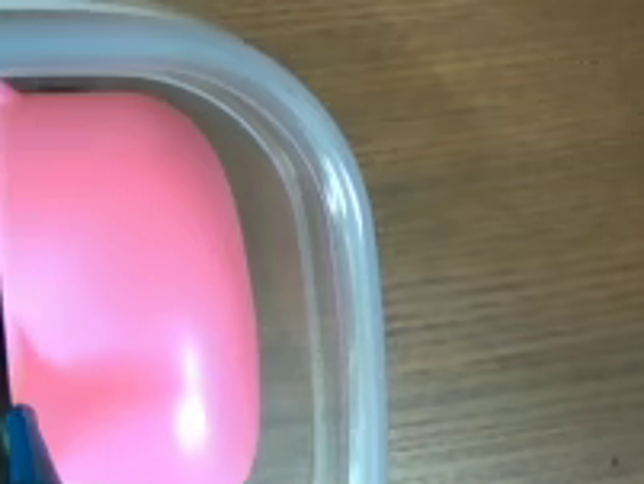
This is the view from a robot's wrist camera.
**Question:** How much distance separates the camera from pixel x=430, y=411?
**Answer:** ~27.6 centimeters

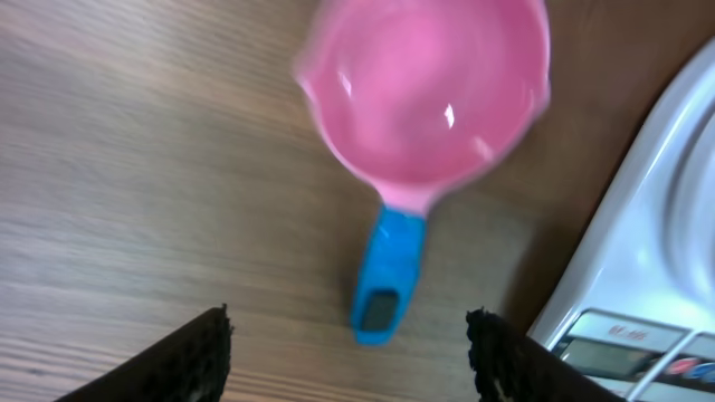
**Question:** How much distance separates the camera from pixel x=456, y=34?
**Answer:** ~13.4 centimeters

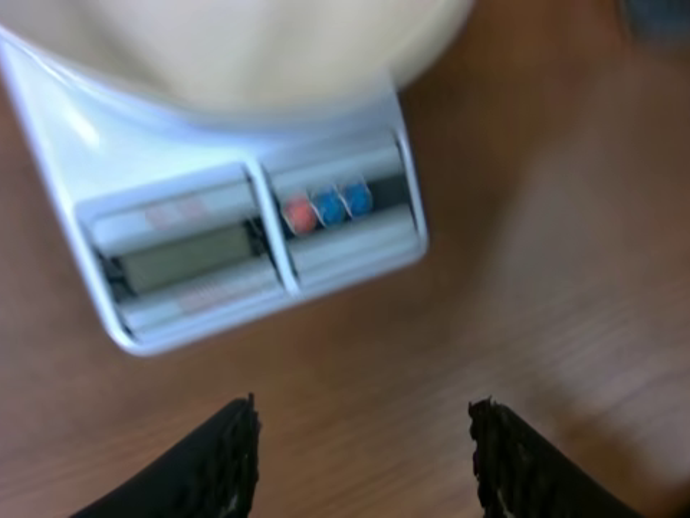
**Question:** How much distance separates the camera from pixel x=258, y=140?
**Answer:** ~20.3 centimeters

